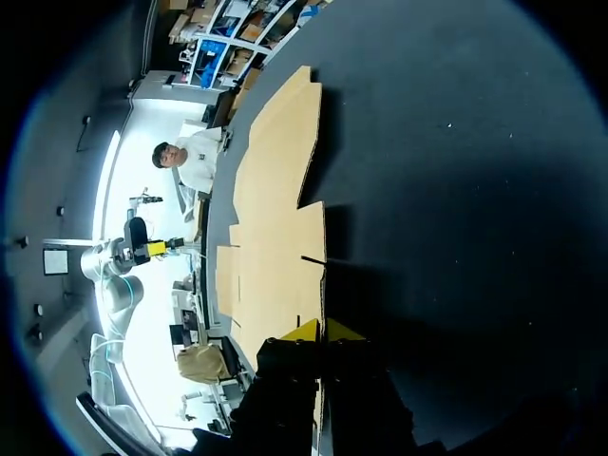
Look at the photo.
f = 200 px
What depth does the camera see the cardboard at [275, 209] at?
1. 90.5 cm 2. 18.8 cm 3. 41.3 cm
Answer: 2
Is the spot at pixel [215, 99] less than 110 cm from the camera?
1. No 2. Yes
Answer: 1
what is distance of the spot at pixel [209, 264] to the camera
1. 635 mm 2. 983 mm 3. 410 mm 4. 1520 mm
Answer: 1
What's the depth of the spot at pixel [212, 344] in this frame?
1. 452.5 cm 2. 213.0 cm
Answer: 2
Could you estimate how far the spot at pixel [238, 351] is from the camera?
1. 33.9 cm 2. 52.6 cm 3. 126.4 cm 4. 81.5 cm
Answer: 1
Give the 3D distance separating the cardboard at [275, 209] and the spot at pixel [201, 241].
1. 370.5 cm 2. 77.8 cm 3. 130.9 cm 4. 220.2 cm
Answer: 3
